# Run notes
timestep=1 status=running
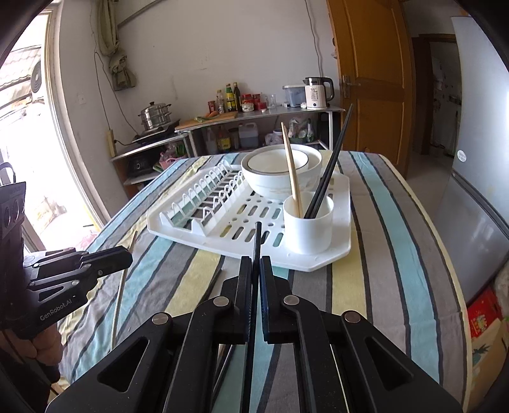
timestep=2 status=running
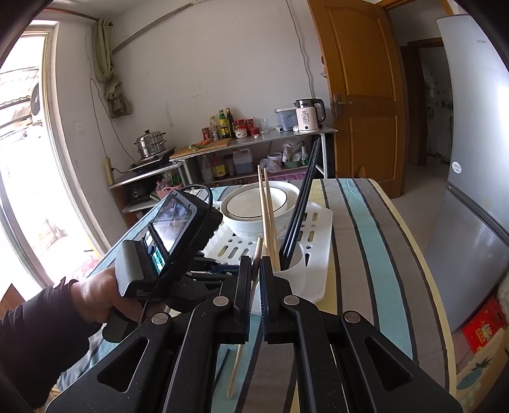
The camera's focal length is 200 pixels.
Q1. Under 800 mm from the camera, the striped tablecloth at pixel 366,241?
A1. Yes

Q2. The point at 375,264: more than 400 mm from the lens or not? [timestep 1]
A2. No

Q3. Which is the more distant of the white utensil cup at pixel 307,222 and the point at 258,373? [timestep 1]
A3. The white utensil cup at pixel 307,222

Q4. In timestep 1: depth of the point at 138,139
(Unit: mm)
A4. 1236 mm

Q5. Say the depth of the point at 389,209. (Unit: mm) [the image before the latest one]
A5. 314 mm

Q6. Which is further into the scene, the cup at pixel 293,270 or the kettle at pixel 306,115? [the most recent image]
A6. The kettle

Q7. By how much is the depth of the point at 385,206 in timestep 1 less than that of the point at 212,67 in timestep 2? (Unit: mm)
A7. 1001 mm

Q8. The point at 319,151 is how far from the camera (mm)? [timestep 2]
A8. 1457 mm

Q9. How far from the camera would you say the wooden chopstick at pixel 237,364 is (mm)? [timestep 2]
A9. 186 mm

